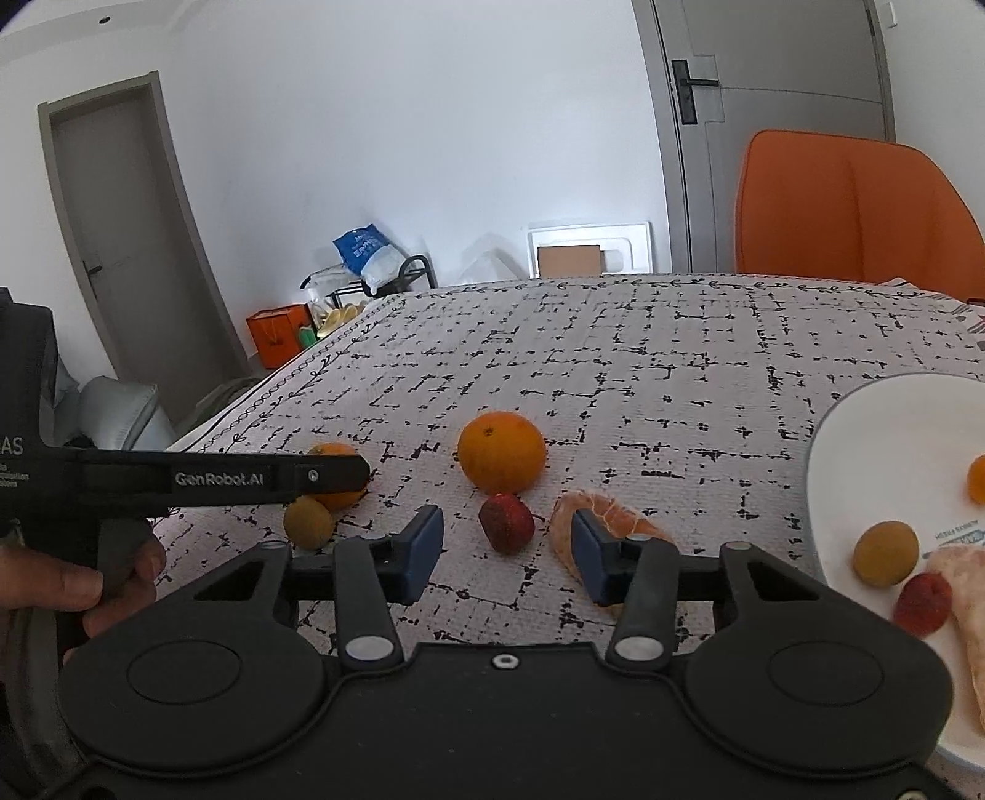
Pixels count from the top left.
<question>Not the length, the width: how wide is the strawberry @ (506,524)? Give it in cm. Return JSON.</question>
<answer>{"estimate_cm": 2.2}</answer>
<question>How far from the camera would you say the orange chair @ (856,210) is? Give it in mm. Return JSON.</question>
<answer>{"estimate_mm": 507}</answer>
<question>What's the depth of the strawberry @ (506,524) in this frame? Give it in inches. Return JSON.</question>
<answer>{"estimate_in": 7.3}</answer>
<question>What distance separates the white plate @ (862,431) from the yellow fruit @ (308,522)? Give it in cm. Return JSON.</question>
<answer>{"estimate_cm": 26.5}</answer>
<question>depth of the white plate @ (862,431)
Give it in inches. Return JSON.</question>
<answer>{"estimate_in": 6.3}</answer>
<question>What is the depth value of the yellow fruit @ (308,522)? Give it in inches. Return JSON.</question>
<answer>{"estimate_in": 8.2}</answer>
